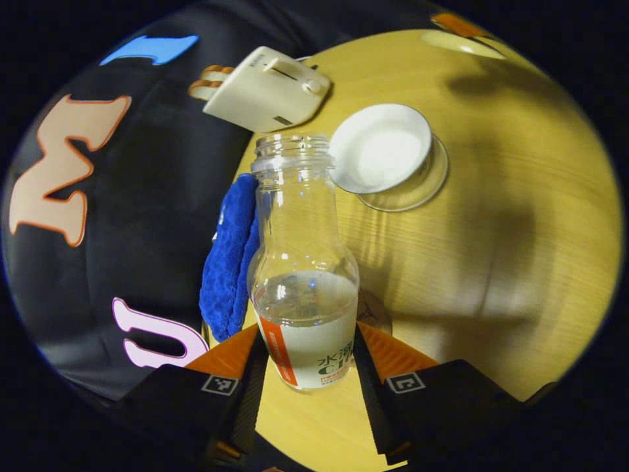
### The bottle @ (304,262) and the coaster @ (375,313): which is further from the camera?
The coaster is farther.

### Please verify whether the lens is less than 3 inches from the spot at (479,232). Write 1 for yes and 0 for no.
0

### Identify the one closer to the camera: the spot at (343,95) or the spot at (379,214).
I'd say the spot at (379,214).

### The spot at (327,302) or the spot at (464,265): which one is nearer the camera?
I'd say the spot at (327,302).

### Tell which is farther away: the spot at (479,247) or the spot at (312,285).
The spot at (479,247), I'd say.

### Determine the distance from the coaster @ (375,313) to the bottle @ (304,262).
Looks like 3.9 inches.

